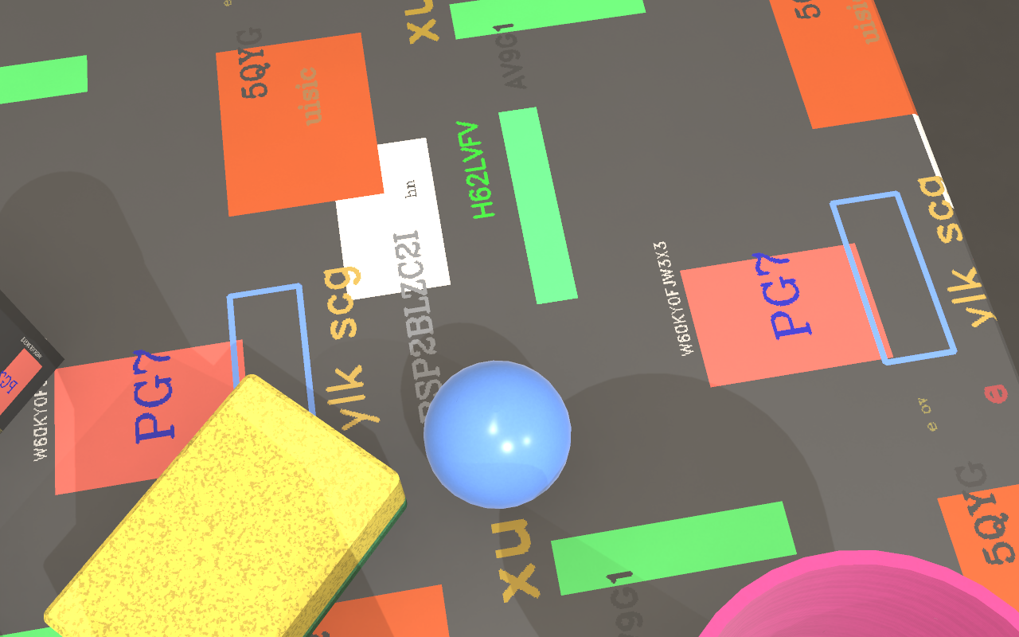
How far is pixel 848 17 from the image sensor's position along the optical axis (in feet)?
1.387

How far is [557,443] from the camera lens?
1.051 ft

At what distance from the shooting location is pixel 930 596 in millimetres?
245

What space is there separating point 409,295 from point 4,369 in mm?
125

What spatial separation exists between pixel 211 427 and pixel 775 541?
0.169 metres

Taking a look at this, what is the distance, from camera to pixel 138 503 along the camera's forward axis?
318 mm

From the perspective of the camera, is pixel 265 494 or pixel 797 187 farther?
pixel 797 187

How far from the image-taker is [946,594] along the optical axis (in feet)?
0.791

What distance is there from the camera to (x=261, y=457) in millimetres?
323

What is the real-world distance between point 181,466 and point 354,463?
4.9 cm

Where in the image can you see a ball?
(497, 434)

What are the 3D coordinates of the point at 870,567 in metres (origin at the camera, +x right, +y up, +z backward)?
(0.076, -0.052, -0.240)

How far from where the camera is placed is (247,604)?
306 millimetres

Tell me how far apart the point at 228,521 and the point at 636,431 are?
4.93 inches

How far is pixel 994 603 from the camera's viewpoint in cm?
23.6

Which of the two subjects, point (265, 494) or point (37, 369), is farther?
point (37, 369)

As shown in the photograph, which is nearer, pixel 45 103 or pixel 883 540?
pixel 883 540

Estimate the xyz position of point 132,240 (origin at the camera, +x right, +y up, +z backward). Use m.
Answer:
(-0.127, 0.026, -0.385)
